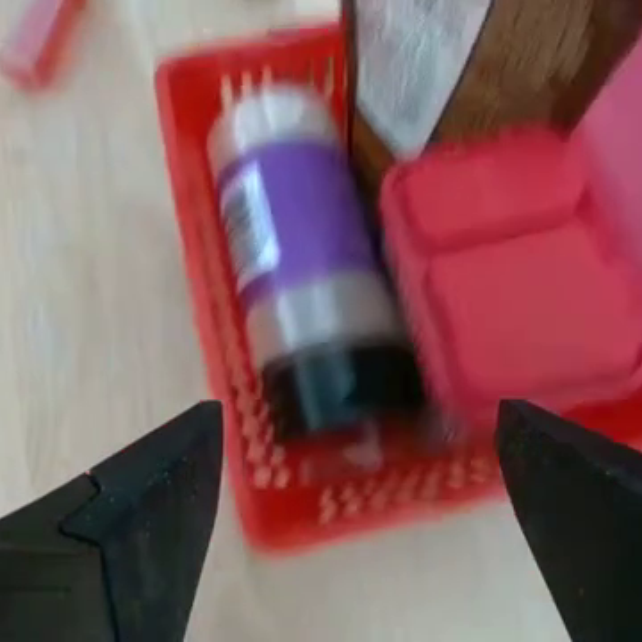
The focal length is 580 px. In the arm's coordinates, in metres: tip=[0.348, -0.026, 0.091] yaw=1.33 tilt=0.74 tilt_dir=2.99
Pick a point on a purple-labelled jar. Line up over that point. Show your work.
Purple-labelled jar: at (332, 357)
Spot straight below the gripper: (354, 464)
Offset right in the picture ≈ -0.006 m
Offset up in the picture ≈ 0.027 m
Picture right, in the arm's axes = (cos(yaw), sin(yaw)) = (cos(1.33), sin(1.33)) = (0.238, 0.971)
Picture up, in the arm's axes = (-sin(yaw), cos(yaw)) = (-0.971, 0.238)
Move = offset right × picture right + offset up × picture up = -0.006 × (0.238, 0.971) + 0.027 × (-0.971, 0.238) = (-0.028, 0.001) m
New position = tip + move = (0.348, -0.026) + (-0.028, 0.001) = (0.320, -0.025) m
Distance to move = √((-0.028)² + 0.001²) = 0.028 m
Lined up already (within 0.02 m)? 0.028 ≥ 0.02, so no
